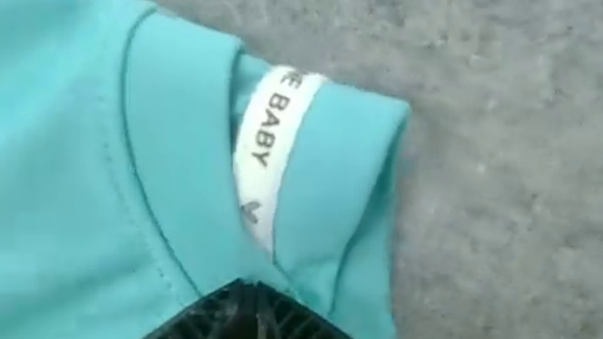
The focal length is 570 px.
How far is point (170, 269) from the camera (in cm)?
12.1
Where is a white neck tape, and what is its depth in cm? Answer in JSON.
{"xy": [272, 146], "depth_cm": 11.7}
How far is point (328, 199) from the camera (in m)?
0.116
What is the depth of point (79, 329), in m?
0.122
